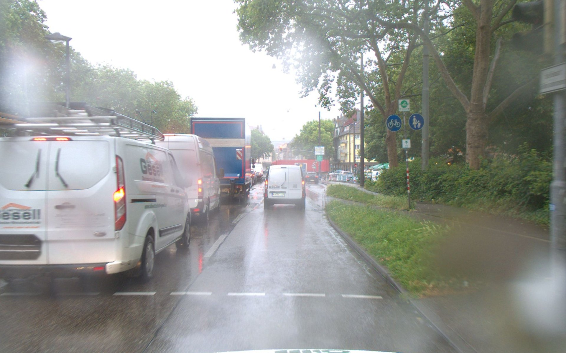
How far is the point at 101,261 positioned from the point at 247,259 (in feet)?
54.1

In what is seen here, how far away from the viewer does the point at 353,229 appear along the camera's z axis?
35.7 ft

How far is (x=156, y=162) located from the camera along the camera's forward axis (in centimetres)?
738

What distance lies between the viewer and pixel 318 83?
3496 cm

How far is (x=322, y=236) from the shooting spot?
444 inches

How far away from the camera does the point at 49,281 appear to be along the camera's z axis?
18.5 feet

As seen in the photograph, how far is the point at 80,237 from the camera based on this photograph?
569 centimetres

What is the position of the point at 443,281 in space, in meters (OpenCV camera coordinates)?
(2.02, 1.33, 6.17)

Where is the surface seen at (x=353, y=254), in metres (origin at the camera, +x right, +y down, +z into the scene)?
(1.25, 1.47, 9.10)

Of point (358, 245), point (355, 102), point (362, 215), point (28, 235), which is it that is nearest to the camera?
point (28, 235)

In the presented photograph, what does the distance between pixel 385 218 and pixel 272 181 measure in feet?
27.2

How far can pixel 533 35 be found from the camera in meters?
4.51

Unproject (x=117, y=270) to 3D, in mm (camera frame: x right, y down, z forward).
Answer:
(-2068, 1119, 5774)

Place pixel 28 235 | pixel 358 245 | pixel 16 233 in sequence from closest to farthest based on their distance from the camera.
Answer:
1. pixel 28 235
2. pixel 16 233
3. pixel 358 245

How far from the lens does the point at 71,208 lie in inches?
224

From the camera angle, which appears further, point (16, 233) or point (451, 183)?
point (451, 183)

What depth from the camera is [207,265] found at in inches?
534

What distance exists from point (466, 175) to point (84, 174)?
14.8 metres

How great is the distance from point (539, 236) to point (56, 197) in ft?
28.8

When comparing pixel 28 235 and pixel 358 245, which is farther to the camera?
pixel 358 245

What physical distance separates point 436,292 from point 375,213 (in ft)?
20.4

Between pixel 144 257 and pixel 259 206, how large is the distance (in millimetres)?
15958

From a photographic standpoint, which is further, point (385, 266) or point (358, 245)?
point (358, 245)
